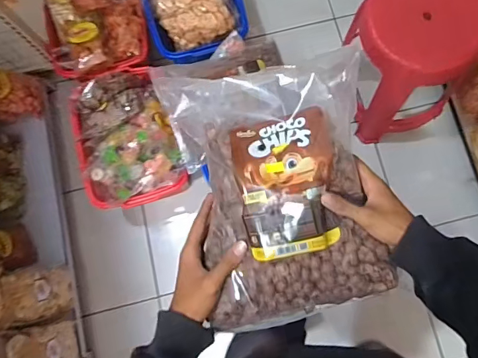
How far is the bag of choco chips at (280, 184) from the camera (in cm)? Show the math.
Endpoints: (244, 50), (296, 321)
Physical span ≈ 33.9 cm
Span in pixels = sqrt((296 - 244)^2 + (321 - 50)^2) = 276 px
Focal length ≈ 440 px
Distance = focal length * physical span / span in pixels = 440 * 33.9 / 276 = 54.0 cm
